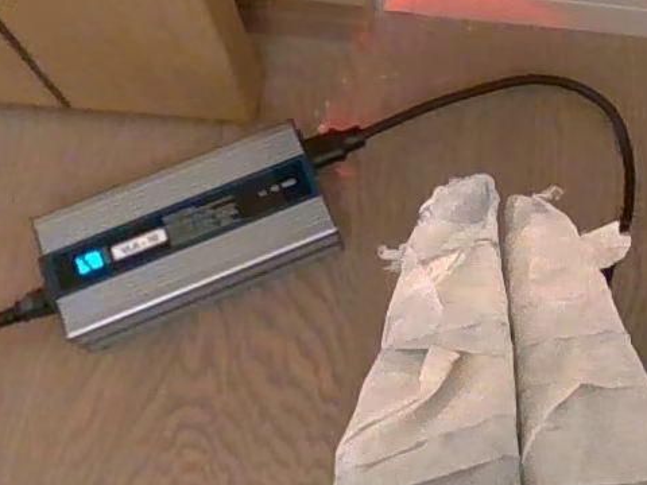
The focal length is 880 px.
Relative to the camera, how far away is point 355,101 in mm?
806

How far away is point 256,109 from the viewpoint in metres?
0.802

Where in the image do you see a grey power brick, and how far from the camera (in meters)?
(188, 232), 0.721 meters

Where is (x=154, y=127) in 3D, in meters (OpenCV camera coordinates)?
(-0.151, -0.104, 0.810)

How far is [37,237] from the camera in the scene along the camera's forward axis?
28.70 inches

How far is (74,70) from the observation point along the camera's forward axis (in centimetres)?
72.7

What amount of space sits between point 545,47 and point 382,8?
157 millimetres

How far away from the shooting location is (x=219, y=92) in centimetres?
73.9

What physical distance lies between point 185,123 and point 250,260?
16.8cm

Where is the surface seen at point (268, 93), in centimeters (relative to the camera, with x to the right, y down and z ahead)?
(-4.9, -13.6, 81.6)

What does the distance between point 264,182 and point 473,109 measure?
0.208 m

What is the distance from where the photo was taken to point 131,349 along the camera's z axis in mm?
755

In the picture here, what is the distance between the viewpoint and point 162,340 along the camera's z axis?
0.755 m

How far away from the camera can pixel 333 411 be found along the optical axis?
722 mm

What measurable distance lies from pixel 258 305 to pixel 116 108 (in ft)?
0.700
